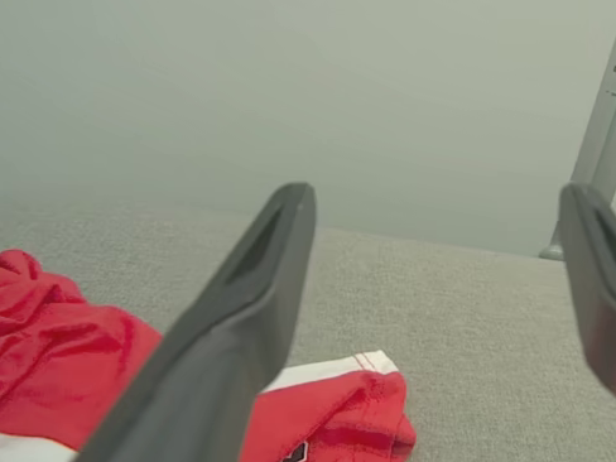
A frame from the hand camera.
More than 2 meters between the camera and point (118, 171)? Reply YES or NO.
NO
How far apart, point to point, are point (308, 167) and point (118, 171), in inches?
Looks like 9.5 inches.
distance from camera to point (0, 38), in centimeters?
Depth: 77.0 centimeters.
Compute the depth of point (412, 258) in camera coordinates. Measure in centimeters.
About 49.3 centimeters.
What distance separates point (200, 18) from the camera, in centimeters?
Roughly 73.9 centimeters.
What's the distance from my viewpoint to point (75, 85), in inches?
That's 31.1 inches.
